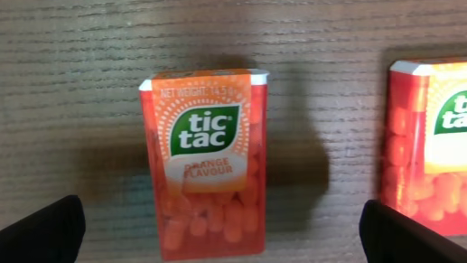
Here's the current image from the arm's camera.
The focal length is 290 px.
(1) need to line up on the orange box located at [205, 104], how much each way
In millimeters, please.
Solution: 4 millimeters left, 38 millimeters up.
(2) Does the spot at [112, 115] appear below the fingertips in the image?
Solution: No.
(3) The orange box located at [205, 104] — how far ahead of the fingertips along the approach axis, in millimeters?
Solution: 7 millimeters.
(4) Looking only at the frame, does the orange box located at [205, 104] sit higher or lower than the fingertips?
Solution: Higher.
